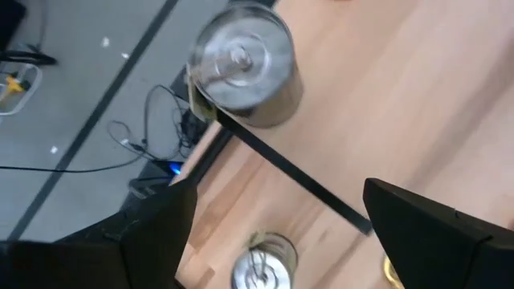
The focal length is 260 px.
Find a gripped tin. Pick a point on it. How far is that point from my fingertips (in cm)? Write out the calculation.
Where the fingertips would meet: pixel (283, 192), depth ≈ 11.0 cm
Gripped tin: pixel (243, 47), depth ≈ 18.3 cm
Forward = object depth - fingertip depth = 18.3 - 11.0 = 7.3 cm
Right of the fingertips ≈ -2.1 cm
Down from the fingertips ≈ -8.9 cm
Distance = √(forward² + right² + down²) = √(7.3² + (-2.1)² + (-8.9)²) = 11.7 cm
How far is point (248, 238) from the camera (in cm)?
40.4
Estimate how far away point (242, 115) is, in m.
0.199
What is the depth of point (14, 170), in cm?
162.7
